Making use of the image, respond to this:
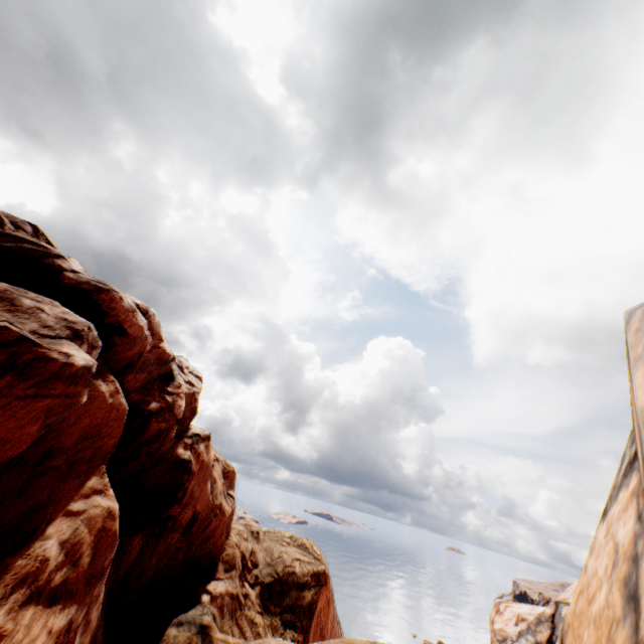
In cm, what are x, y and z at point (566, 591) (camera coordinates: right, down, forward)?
(4611, 5086, 6084)

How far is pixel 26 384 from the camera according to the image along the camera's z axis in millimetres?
5688

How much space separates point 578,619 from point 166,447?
13591 millimetres

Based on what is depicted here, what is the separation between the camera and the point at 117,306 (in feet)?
32.9

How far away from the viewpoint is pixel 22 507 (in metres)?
6.91

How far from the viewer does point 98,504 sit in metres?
8.42

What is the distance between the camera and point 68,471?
8.26 m

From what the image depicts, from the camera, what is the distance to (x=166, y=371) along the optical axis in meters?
14.3

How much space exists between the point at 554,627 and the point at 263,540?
71.2 ft

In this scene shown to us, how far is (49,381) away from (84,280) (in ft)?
15.4

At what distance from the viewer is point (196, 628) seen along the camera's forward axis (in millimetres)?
11711

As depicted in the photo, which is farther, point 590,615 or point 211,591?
point 211,591

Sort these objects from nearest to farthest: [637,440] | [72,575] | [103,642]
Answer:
[637,440]
[72,575]
[103,642]

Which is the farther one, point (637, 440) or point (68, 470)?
point (68, 470)

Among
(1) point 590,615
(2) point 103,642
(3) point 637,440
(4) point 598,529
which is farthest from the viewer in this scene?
(2) point 103,642

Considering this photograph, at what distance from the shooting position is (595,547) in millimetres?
7422

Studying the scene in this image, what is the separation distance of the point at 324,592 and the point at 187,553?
365 inches

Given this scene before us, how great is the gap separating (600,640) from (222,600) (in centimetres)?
1439

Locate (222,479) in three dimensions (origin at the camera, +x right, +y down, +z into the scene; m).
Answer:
(-6.18, 9.81, 20.06)

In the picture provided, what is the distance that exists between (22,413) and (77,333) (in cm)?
220

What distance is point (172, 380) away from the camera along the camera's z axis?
14555mm

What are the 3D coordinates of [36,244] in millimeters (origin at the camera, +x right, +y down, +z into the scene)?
(-8368, -2288, 9445)

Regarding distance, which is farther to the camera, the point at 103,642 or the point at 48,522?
the point at 103,642
